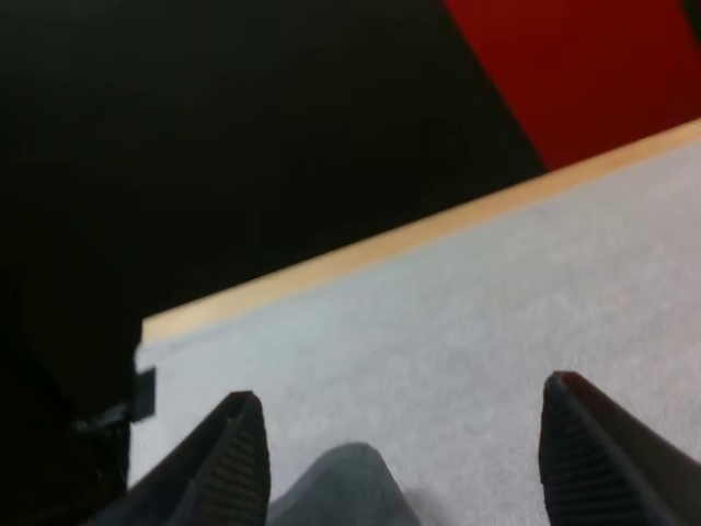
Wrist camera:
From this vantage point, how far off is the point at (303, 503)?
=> Somewhere near 47.9cm.
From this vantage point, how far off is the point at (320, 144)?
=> Somewhere near 100.1cm.
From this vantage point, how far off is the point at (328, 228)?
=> Somewhere near 105.8cm.
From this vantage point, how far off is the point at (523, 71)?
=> Somewhere near 100.4cm.
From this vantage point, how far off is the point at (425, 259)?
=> Somewhere near 70.9cm.
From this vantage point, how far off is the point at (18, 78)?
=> Somewhere near 89.9cm.
